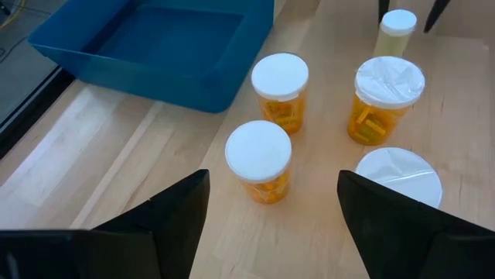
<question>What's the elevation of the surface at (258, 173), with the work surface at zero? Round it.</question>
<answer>7 centimeters</answer>
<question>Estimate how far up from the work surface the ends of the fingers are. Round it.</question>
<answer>11 centimeters</answer>
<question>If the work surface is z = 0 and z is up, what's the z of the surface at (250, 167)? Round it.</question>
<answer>7 centimeters</answer>
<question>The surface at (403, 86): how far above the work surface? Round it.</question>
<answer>7 centimeters</answer>
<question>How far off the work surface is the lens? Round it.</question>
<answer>21 centimeters</answer>
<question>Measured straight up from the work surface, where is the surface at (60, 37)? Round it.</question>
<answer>5 centimeters</answer>
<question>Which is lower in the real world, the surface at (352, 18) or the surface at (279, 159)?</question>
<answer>The surface at (352, 18)</answer>
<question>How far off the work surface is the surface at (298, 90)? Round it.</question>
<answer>7 centimeters</answer>
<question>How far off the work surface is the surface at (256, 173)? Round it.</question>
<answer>7 centimeters</answer>
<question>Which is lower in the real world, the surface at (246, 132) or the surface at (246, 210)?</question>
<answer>The surface at (246, 210)</answer>
